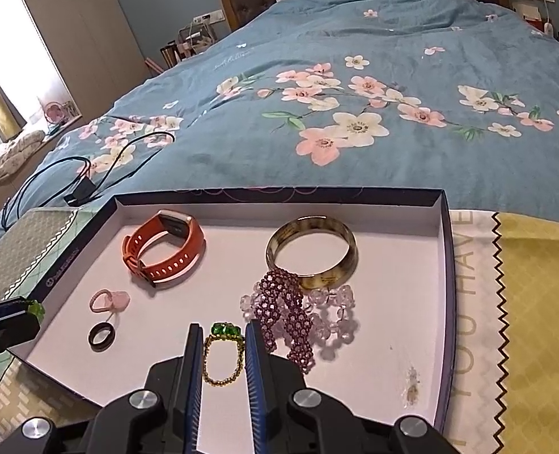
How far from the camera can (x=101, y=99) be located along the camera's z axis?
2245 millimetres

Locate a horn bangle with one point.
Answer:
(312, 253)

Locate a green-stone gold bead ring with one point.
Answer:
[220, 354]

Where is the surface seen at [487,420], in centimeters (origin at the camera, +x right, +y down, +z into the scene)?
(10.7, 8.9, 12.9)

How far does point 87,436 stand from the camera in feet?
0.186

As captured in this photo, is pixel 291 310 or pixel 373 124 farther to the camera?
pixel 373 124

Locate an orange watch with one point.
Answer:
(165,250)

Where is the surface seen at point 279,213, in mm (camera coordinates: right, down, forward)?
(0, -10, 266)

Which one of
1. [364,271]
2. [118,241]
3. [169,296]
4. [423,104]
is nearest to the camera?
[364,271]

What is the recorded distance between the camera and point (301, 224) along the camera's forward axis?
0.838ft

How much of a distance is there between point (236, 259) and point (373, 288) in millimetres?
101

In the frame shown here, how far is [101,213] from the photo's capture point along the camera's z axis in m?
0.304

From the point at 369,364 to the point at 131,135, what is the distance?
35.83 inches

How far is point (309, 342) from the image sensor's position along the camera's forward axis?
0.187 meters

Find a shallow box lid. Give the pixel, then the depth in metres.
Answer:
(443, 253), 0.195 metres

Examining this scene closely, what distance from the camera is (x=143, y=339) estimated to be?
0.697 feet

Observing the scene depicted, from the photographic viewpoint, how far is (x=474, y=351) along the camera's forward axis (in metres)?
0.159

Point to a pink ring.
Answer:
(109, 301)

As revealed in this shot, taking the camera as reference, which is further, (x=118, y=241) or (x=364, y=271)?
(x=118, y=241)

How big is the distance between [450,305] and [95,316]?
0.245 metres

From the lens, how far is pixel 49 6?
1.681 meters

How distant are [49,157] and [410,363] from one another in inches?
44.78

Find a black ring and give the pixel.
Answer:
(101, 336)
